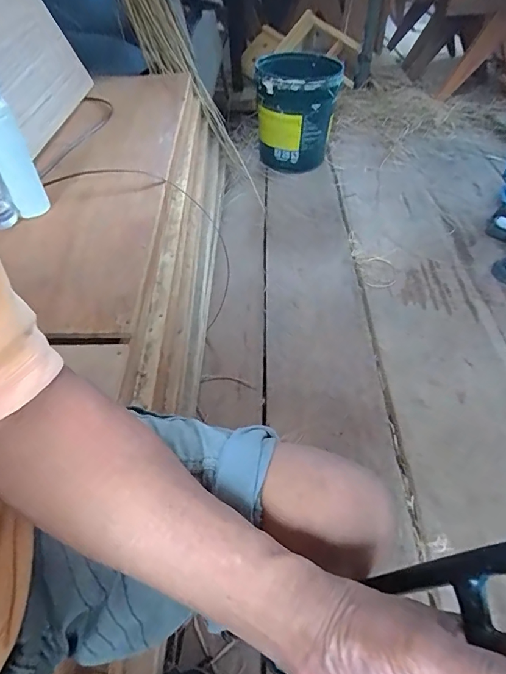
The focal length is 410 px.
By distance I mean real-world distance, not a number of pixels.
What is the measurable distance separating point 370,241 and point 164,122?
2.302 ft

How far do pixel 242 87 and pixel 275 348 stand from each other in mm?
1801

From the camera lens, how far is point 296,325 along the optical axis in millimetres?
1010

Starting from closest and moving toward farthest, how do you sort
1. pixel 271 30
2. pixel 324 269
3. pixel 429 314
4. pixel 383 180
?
pixel 429 314 < pixel 324 269 < pixel 383 180 < pixel 271 30

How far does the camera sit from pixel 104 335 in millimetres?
595

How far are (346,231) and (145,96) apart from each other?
730mm

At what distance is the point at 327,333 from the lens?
0.990 meters

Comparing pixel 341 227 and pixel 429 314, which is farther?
pixel 341 227

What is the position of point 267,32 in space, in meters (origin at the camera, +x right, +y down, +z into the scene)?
(0.079, -1.689, 2.264)

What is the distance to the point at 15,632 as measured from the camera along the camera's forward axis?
24.7cm

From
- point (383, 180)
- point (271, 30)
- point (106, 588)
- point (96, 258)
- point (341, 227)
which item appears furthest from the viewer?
point (271, 30)

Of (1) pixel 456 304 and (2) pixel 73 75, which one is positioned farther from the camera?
(2) pixel 73 75

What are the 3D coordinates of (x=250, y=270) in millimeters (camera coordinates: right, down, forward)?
(-8, -192, 1188)

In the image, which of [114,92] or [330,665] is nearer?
[330,665]

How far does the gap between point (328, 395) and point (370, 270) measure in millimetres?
476

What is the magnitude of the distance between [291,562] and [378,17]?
2.868 m

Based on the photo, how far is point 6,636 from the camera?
0.242 m

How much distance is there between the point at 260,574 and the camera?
0.700ft

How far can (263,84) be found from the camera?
137.6cm

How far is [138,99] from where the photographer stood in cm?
119.7

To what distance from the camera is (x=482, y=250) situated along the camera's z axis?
3.889ft

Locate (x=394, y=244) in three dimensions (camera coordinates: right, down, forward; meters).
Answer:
(0.440, -0.289, 1.269)

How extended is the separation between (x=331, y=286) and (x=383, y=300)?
5.70 inches
